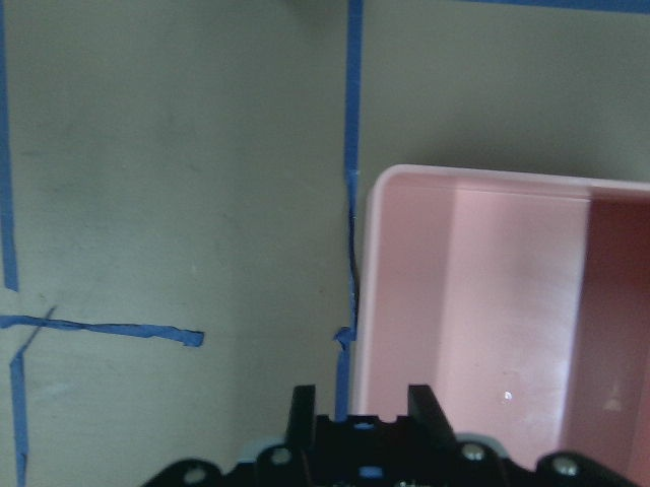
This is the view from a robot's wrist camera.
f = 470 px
Prompt: Out of pixel (189, 463) and pixel (71, 248), which one is the farther away?
A. pixel (189, 463)
B. pixel (71, 248)
Response: B. pixel (71, 248)

Prompt: I want to know how far pixel (602, 120) is from the camera.
A. 168mm
B. 120mm
C. 330mm
D. 236mm
Response: C. 330mm

Prompt: From the camera, how far is pixel (78, 396)?
A. 938mm
B. 570mm
C. 347mm
Response: C. 347mm

Prompt: Give me the range from the camera to pixel (577, 51).
A. 612mm
B. 323mm
Response: B. 323mm

Prompt: Determine the distance from pixel (78, 396) to pixel (290, 309).
A. 83mm
B. 170mm
Response: B. 170mm

Prompt: Give the 3D distance separating pixel (602, 120) and pixel (560, 403).
A. 211mm
B. 143mm
Response: A. 211mm

Prompt: Checking: how far is pixel (290, 309) from my camera right now?
A. 342mm
B. 226mm
C. 149mm
D. 98mm
Response: A. 342mm

